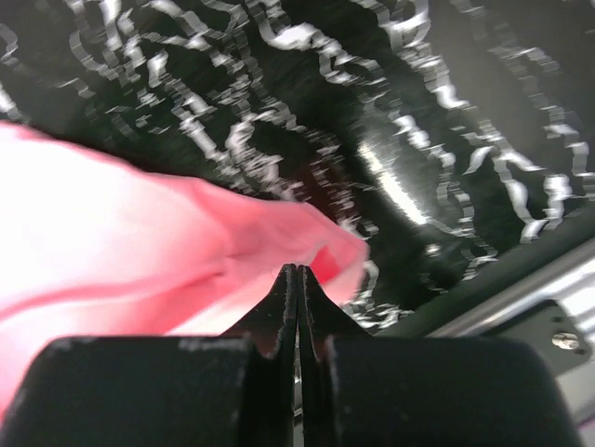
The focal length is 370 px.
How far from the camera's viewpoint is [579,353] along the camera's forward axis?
0.306 m

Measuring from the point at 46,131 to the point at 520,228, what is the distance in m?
0.388

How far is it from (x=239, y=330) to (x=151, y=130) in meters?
0.247

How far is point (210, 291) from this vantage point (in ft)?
1.005

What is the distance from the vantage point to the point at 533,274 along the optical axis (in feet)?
0.971

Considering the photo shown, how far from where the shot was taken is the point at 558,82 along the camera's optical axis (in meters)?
0.246

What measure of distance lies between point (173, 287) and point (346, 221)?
157 millimetres

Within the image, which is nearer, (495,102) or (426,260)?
(495,102)

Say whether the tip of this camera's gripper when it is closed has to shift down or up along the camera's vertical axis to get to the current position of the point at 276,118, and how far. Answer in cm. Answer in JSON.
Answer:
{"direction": "up", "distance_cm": 10.1}

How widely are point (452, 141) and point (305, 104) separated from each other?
0.364ft

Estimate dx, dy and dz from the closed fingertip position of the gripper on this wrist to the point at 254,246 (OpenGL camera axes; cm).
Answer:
(-3.6, 0.4, -14.5)

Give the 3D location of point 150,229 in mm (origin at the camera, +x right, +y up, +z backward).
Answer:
(-124, -2, -297)

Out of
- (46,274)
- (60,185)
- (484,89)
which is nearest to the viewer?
(484,89)

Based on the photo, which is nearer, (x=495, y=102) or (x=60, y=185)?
(x=495, y=102)

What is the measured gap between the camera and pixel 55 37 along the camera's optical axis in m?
0.267

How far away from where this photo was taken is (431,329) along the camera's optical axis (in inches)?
12.72

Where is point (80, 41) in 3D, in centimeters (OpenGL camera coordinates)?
(-16.4, 13.8, -26.7)

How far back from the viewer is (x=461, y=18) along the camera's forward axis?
23.8cm

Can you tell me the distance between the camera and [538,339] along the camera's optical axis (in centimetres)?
30.5

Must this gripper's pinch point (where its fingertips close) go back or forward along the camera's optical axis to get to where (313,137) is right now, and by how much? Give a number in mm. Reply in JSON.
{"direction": "forward", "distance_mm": 126}

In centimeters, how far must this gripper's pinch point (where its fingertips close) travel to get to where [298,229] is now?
14.1

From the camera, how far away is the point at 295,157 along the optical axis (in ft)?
0.924

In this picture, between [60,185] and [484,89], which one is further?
[60,185]

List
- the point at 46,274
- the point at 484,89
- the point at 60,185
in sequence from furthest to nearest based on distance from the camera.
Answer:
the point at 46,274
the point at 60,185
the point at 484,89

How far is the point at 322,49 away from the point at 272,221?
13.0 centimetres

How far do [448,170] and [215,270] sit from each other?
20.0cm

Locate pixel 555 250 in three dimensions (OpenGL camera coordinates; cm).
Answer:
(20.3, -1.9, -28.8)
